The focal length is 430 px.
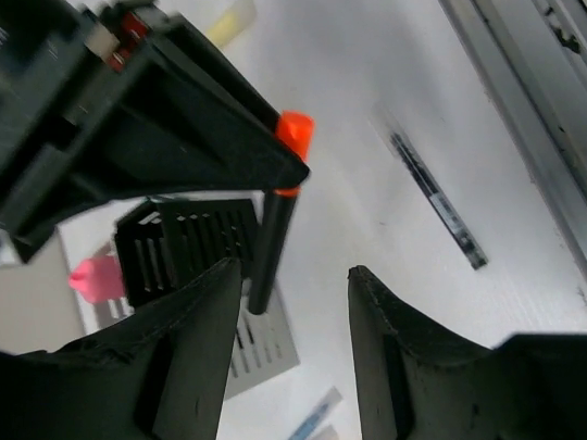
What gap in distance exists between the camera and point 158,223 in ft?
1.37

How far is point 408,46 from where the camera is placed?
1.004ft

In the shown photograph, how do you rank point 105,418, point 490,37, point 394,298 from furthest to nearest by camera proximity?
point 490,37 > point 394,298 > point 105,418

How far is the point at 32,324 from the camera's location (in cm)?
66.4

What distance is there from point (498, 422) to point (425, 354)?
0.03 m

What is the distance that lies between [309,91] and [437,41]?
116 millimetres

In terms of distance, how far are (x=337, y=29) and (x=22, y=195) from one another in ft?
0.88

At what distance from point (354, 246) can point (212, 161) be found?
0.20 m

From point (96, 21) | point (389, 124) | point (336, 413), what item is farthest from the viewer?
point (336, 413)

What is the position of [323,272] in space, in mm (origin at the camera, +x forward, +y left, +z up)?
(371, -26, -45)

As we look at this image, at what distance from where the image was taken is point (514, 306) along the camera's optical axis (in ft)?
0.88

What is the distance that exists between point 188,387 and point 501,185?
0.801ft

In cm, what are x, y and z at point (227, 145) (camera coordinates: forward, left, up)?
(17.3, 2.6, 3.0)

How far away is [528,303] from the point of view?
0.862 ft

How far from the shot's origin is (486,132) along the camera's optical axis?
273mm

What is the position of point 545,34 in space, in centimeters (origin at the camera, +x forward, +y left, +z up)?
(25.1, -15.2, 11.2)

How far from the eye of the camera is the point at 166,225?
0.34 metres

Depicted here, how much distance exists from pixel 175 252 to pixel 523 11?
11.52 inches

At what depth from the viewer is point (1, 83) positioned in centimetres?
15.4

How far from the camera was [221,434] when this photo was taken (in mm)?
485

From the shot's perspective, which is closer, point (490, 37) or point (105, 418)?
point (105, 418)

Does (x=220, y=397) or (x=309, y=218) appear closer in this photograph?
(x=220, y=397)

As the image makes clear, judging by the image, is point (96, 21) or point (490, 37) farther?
point (490, 37)
